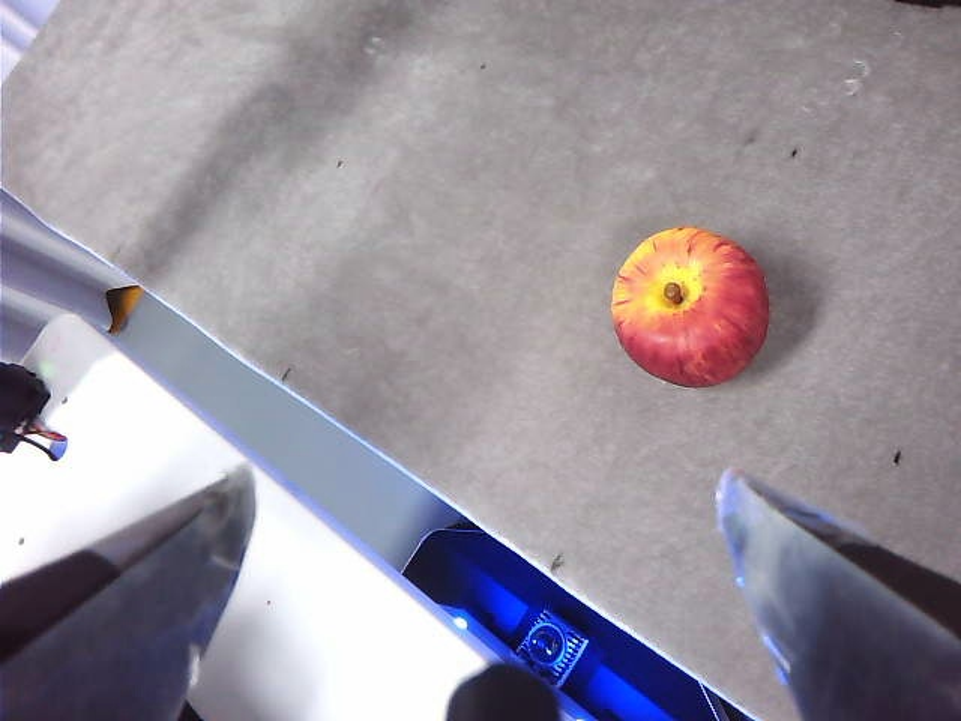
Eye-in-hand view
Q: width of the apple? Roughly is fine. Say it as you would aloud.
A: Seven centimetres
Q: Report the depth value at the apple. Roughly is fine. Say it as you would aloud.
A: Twenty-nine centimetres
